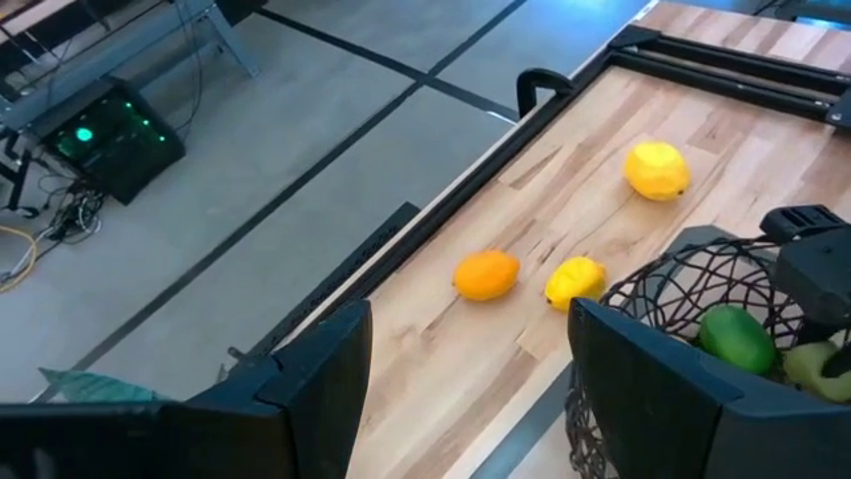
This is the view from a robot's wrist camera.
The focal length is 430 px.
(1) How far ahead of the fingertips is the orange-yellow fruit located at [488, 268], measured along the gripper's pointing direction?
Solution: 36.3 centimeters.
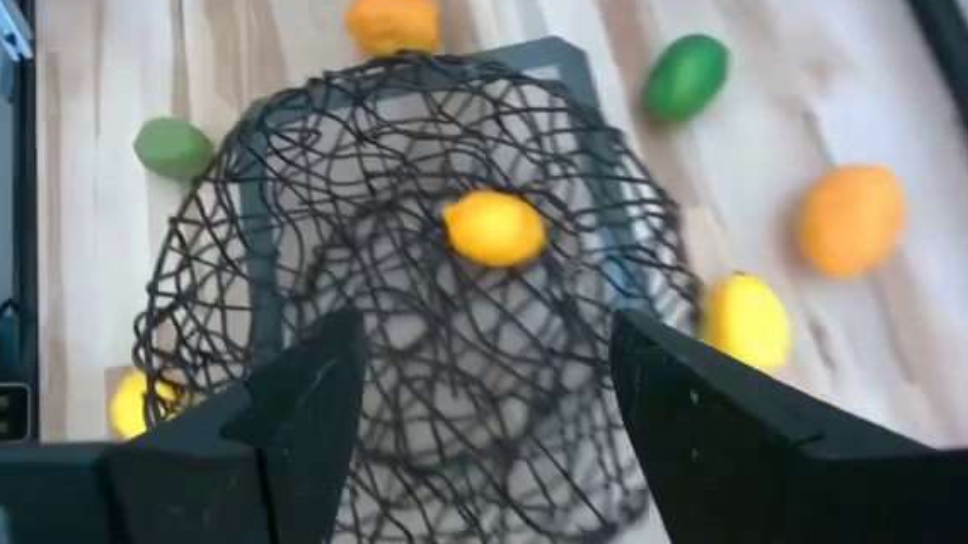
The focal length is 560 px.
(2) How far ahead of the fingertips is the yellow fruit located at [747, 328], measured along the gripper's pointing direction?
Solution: 21.0 centimeters.
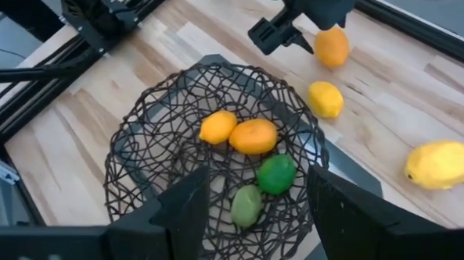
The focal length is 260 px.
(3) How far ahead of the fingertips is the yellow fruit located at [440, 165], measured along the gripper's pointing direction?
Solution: 19.8 centimeters.
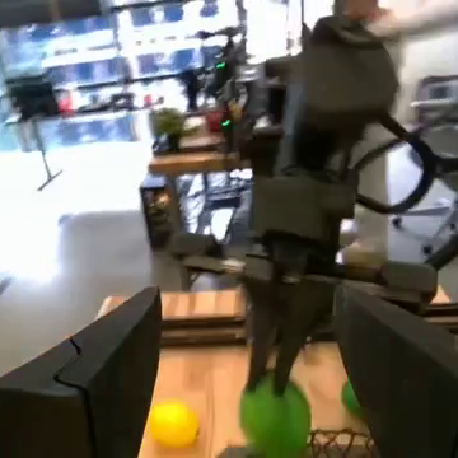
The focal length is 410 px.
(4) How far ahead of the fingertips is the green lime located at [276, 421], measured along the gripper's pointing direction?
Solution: 13.3 centimeters.
